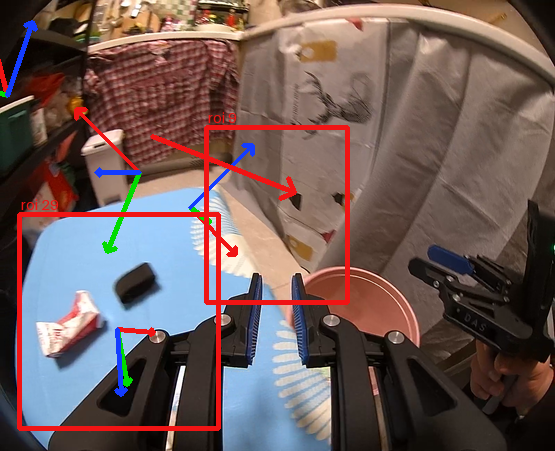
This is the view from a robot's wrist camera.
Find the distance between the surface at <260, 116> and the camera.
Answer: 77.9 cm
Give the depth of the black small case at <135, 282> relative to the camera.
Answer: 22.6 cm
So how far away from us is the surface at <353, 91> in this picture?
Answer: 38.4 cm
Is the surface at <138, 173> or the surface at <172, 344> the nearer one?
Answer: the surface at <172, 344>
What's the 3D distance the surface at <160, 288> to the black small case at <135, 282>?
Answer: 4.3 cm
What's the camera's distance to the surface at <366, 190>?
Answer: 40.1 cm
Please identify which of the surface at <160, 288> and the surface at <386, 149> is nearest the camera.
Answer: the surface at <160, 288>
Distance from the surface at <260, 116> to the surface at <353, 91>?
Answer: 48.2 cm
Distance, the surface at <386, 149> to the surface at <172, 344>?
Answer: 41.4 cm
